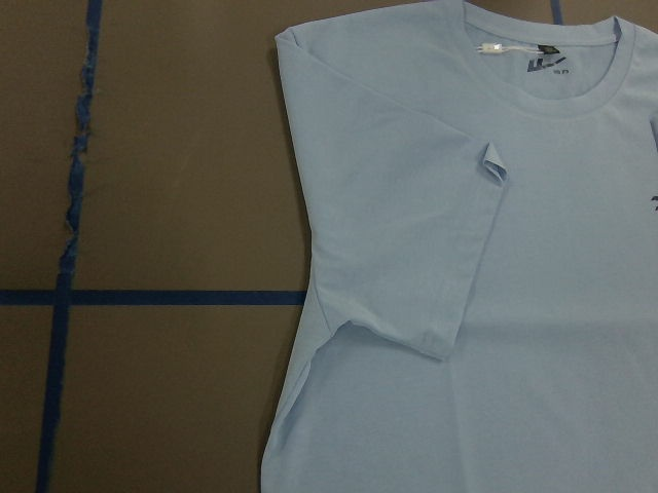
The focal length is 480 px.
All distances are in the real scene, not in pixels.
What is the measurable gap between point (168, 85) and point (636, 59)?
424 millimetres

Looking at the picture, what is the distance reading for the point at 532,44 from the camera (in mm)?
429

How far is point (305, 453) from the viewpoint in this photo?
308 mm

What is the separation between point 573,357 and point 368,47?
0.961ft

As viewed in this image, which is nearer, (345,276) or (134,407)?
(134,407)

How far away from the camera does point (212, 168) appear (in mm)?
345

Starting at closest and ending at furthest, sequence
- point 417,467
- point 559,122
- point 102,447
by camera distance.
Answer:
point 102,447, point 417,467, point 559,122

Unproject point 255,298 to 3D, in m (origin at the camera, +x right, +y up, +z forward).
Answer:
(-0.051, -0.034, 0.328)

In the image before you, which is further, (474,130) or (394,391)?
(474,130)

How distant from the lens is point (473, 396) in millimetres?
337

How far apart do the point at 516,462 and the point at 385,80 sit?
304mm

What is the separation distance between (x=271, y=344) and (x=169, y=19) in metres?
0.260

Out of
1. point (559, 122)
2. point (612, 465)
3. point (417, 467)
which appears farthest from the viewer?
point (559, 122)

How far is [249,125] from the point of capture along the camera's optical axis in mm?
358

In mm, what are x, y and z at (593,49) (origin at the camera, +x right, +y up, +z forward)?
(245, 185, 442)

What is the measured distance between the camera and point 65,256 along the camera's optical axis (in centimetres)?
31.1

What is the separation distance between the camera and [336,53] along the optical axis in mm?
388

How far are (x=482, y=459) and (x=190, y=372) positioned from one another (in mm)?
206

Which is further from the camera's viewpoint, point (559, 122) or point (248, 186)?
point (559, 122)

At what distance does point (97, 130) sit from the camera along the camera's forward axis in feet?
1.100

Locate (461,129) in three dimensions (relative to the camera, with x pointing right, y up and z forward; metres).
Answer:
(0.108, 0.098, 0.391)

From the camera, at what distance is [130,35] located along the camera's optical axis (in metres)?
0.358

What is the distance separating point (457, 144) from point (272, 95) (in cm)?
15.2
